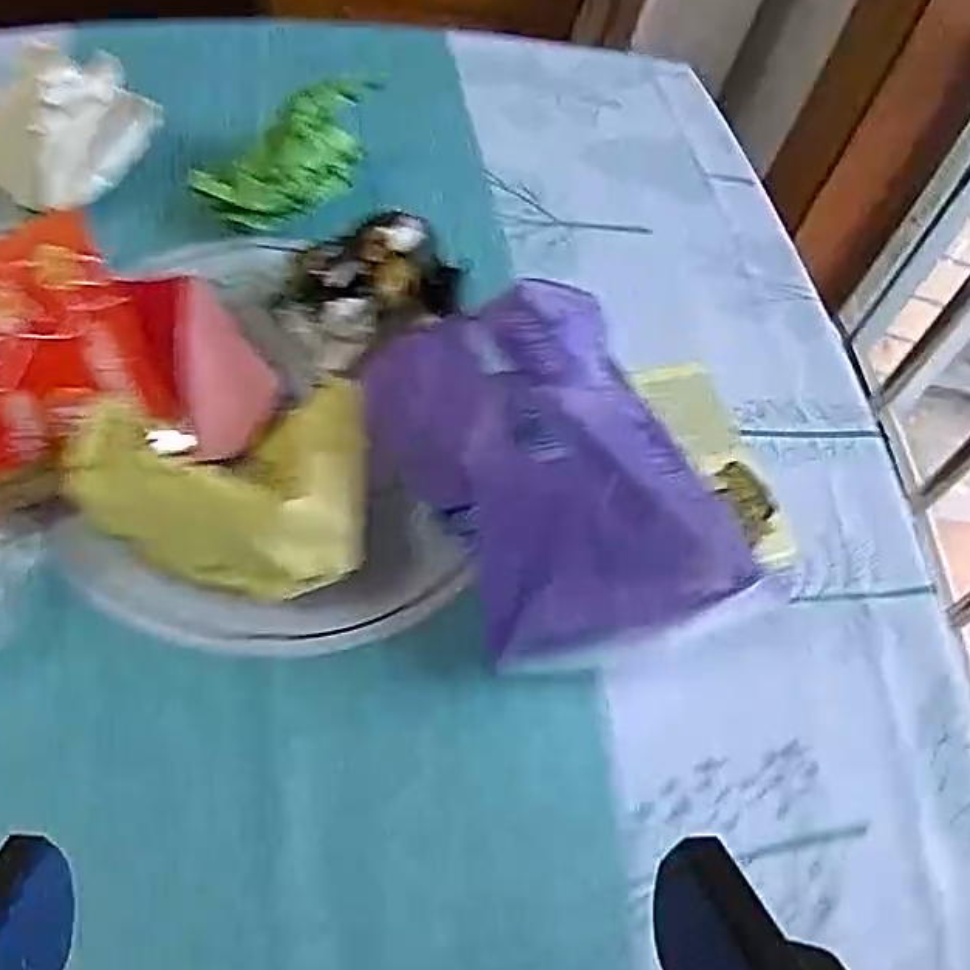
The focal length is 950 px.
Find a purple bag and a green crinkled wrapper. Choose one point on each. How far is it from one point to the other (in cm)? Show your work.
Purple bag: pixel (556, 475), depth ≈ 28.1 cm
Green crinkled wrapper: pixel (288, 157), depth ≈ 38.8 cm
Gap in the image plane ≈ 18.3 cm
Depth gap = 38.8 - 28.1 = 10.7 cm
Total distance = sqrt(gap in the image plane^2 + depth gap^2) = sqrt(18.3^2 + 10.7^2) = 21.2 cm
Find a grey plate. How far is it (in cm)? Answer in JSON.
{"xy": [263, 614], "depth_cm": 33.6}
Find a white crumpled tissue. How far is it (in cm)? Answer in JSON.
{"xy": [62, 132], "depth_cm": 37.2}
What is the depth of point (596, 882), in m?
0.309
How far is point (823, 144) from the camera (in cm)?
71.5
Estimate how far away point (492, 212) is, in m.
0.444
